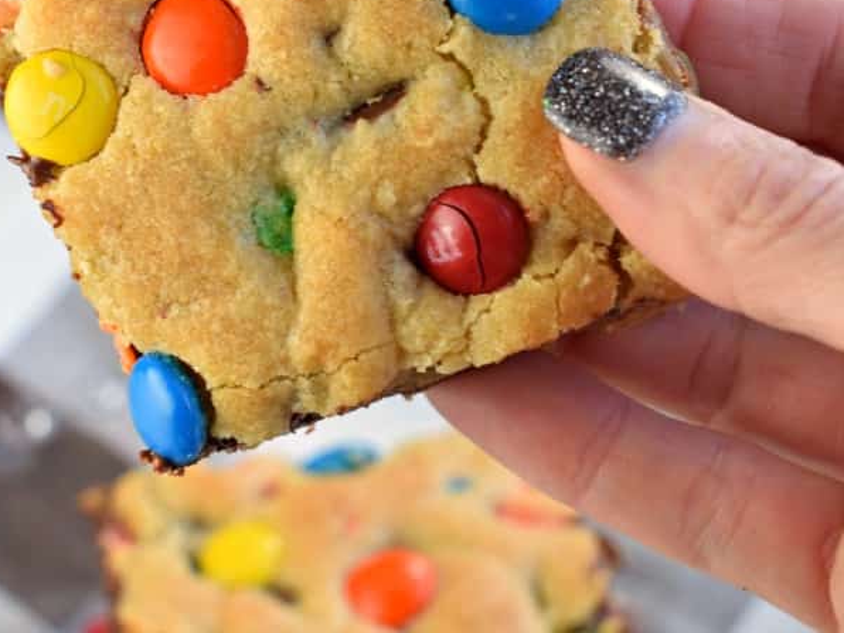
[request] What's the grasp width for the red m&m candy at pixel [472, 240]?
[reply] about 12 mm
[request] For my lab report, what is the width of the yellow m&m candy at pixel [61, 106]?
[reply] about 13 mm
